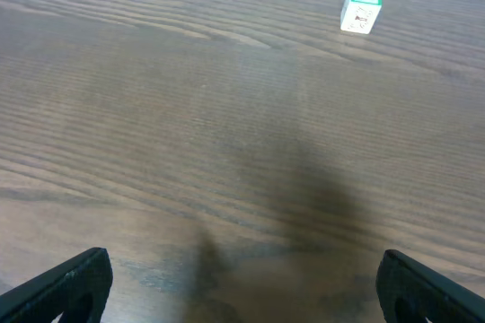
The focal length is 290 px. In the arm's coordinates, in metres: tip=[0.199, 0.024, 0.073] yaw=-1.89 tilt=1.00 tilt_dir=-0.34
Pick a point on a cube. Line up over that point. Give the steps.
Cube: pixel (357, 16)
Going straight down, the gripper lands at: (234, 297)
Offset right in the image ~ 0.113 m
Offset up in the image ~ 0.250 m
Image right, in the arm's axes = (cos(yaw), sin(yaw)) = (cos(-1.89), sin(-1.89)) = (-0.314, -0.949)
Image up, in the arm's axes = (-sin(yaw), cos(yaw)) = (0.949, -0.314)
Move = offset right * image right + offset up * image up = 0.113 * (-0.314, -0.949) + 0.250 * (0.949, -0.314) = (0.202, -0.186) m
Target = tip + move = (0.199, 0.024) + (0.202, -0.186) = (0.401, -0.162) m
Distance to move = sqrt(0.202**2 + (-0.186)**2) = 0.275 m
Already lined up (within 0.02 m)? 0.275 >= 0.02, so no
